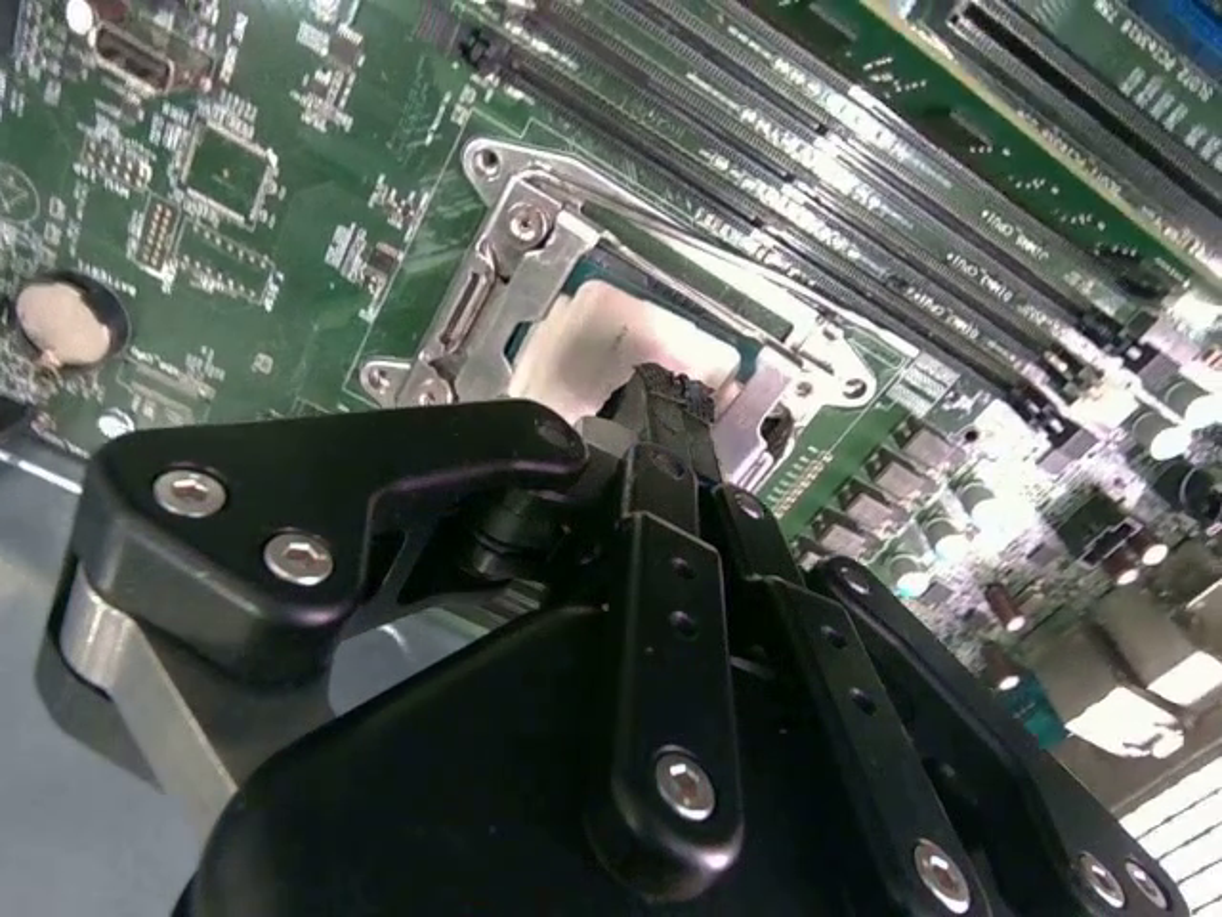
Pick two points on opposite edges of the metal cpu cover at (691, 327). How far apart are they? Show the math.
Real size ≈ 9.3 cm
Edges: (454, 275), (868, 367)
Apparent size = sqrt((868 - 454)^2 + (367 - 275)^2) = 424 px
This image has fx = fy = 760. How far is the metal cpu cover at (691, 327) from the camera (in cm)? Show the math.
Depth = focal length * real size / apparent size = 760 * 9.3 / 424 = 16.7 cm
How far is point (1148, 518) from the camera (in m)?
0.187
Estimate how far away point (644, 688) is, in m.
0.070
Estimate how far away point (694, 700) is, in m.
0.072
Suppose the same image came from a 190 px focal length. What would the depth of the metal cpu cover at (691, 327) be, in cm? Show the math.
Depth = focal length * real size / apparent size = 190 * 9.3 / 424 = 4.2 cm
